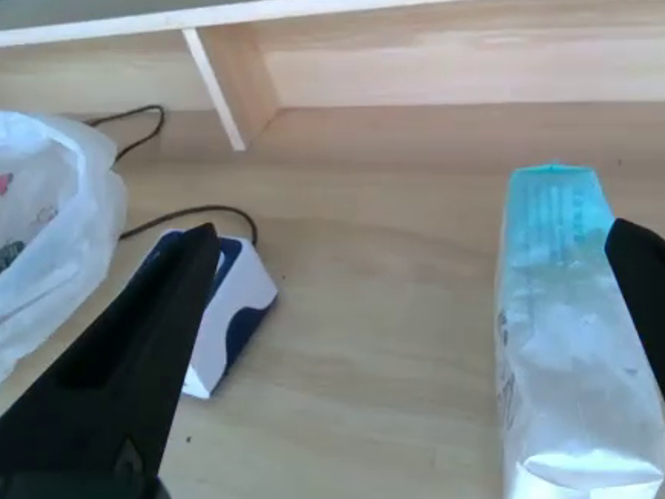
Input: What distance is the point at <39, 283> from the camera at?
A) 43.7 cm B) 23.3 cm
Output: A) 43.7 cm
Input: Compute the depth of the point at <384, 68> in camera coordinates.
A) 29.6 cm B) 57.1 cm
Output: B) 57.1 cm
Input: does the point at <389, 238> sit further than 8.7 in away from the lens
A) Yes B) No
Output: A) Yes
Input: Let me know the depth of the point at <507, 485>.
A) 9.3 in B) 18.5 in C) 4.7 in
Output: A) 9.3 in
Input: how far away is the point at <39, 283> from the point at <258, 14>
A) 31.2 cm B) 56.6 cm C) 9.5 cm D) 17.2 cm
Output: A) 31.2 cm
